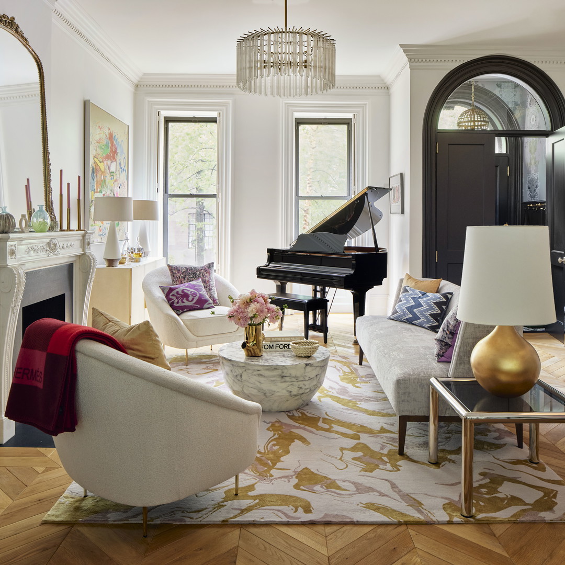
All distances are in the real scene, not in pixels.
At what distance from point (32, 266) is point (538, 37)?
553cm

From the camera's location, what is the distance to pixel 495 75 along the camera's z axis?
618 cm

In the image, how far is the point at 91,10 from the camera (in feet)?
16.1

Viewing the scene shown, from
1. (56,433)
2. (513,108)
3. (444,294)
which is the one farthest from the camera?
(513,108)

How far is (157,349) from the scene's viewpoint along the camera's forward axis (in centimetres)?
219

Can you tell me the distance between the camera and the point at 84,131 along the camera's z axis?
5.35 meters

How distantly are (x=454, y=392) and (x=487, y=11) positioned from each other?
417 cm

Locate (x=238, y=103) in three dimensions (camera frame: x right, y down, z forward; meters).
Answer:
(-0.60, -2.44, 7.17)

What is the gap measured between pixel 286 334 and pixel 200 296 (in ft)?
4.06

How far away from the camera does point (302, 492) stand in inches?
95.9

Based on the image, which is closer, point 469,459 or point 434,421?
point 469,459

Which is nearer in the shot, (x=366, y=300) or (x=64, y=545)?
(x=64, y=545)

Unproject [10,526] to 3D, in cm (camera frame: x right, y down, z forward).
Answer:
(-111, 100, 215)

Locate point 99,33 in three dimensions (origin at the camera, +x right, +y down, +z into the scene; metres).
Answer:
(-1.88, -2.55, 5.39)

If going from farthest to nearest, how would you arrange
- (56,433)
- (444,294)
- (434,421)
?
1. (444,294)
2. (434,421)
3. (56,433)

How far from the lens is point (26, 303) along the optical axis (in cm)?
338

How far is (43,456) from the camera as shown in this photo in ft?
9.36

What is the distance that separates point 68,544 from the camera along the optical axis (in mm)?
2027

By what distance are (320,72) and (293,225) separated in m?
3.71

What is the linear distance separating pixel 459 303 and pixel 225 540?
55.2 inches

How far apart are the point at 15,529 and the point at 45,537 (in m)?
0.16

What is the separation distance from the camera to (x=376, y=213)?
5590 mm

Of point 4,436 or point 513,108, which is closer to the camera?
point 4,436
